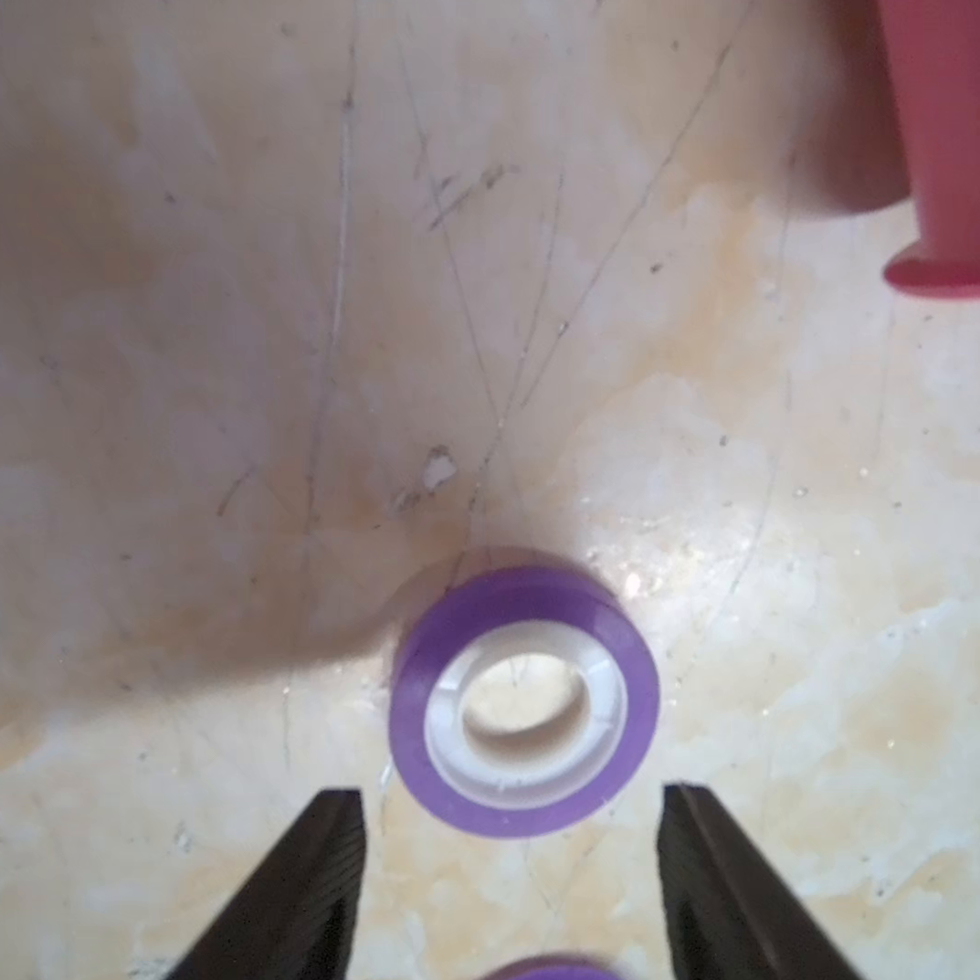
> wrist view, how much up or down to line the jaws with the purple tape roll at column 527, row 609, in centimetres? Positive means down.
-1.4
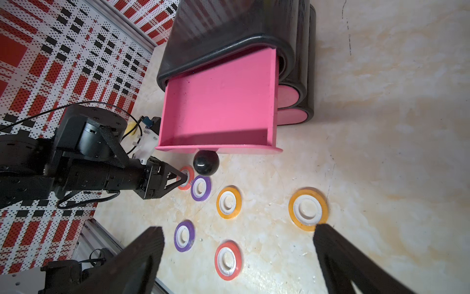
> wrist view, how much up or down to line the jaws with the purple roll at column 183, row 245, in centimetres? Count down as positive.
+25.0
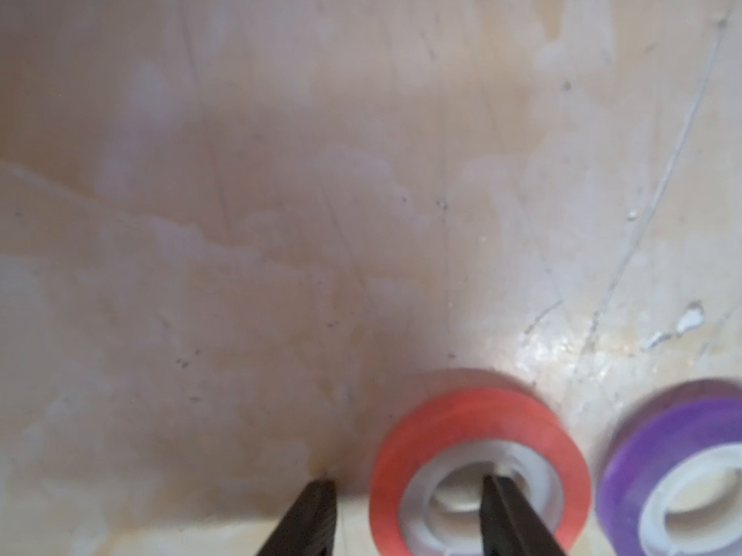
> wrist view, how much up or down to line the jaws with the purple tape roll at column 695, row 550, in centimetres? Positive means down.
+1.9
